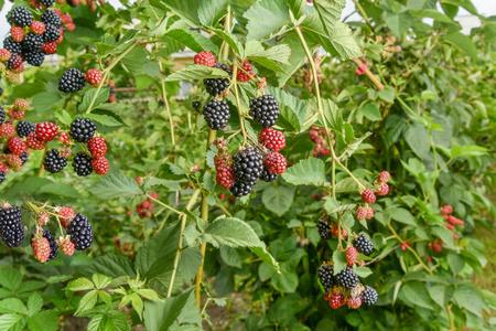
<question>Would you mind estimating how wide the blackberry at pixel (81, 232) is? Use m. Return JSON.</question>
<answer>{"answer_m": 0.018}</answer>
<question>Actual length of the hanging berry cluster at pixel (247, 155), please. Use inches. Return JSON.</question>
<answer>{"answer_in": 3.9}</answer>
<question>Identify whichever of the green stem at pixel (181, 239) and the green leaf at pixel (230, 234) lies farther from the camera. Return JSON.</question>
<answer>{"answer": "green stem"}</answer>
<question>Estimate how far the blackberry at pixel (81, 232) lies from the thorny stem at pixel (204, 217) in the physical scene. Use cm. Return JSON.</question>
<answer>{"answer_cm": 11.4}</answer>
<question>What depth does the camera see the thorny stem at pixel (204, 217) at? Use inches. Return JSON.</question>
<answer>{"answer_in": 18.9}</answer>
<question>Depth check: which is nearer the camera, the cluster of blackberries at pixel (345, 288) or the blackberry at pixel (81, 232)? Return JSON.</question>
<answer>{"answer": "blackberry"}</answer>
